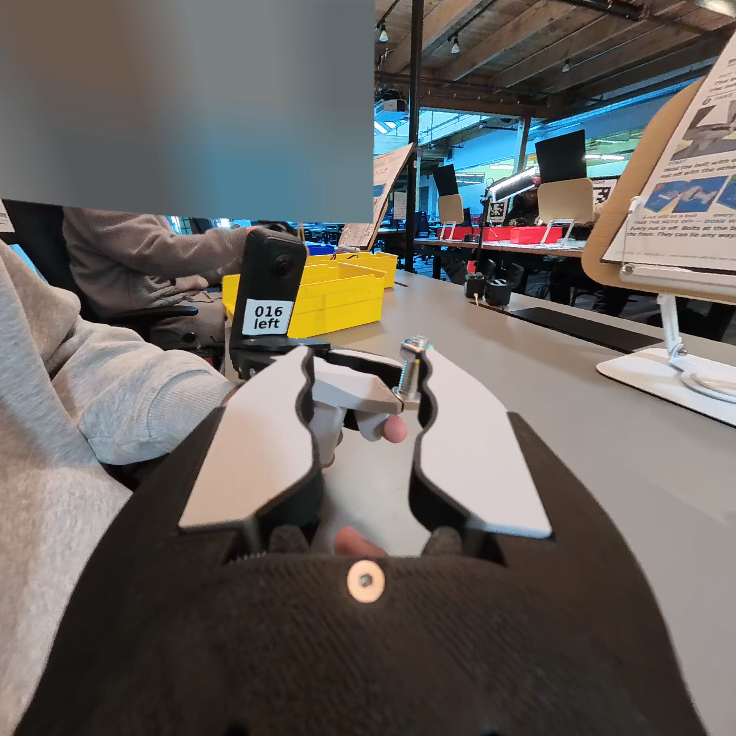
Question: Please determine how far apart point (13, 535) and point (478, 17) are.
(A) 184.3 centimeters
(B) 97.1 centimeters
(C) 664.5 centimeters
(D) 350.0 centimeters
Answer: (C)

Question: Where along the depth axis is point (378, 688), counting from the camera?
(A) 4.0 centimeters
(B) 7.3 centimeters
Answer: (A)

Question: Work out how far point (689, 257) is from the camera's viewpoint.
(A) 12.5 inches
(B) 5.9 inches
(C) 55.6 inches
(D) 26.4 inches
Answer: (A)

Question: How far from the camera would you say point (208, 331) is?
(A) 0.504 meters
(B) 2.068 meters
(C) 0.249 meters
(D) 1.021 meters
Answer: (D)

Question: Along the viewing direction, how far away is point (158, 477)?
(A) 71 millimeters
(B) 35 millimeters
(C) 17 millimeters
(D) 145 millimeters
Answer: (A)

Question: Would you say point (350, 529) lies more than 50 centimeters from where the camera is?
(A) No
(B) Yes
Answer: (A)

